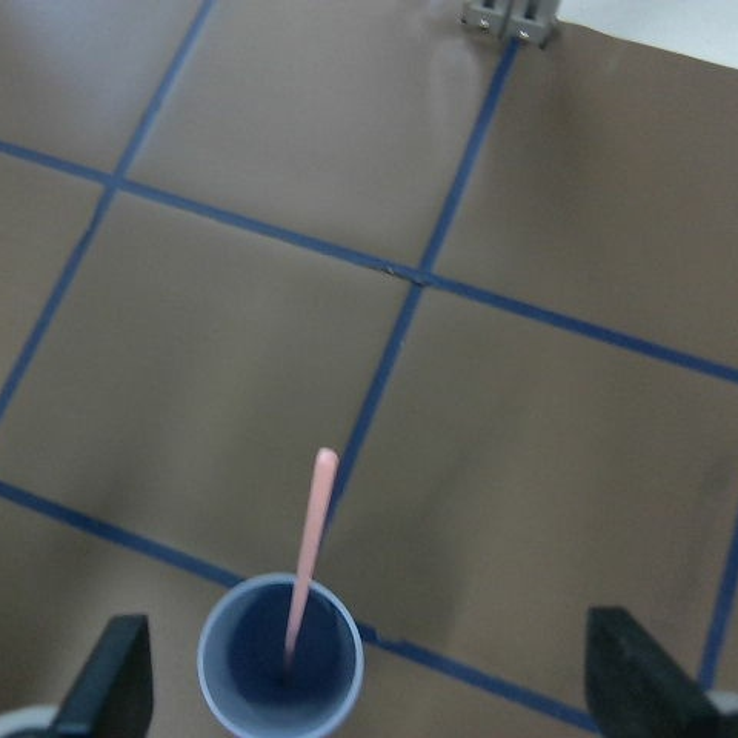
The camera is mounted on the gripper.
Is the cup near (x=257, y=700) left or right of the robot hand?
Left.
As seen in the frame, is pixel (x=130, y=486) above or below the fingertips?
Above.
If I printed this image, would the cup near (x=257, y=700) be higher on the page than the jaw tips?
No.
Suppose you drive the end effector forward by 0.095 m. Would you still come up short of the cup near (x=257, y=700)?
Yes.
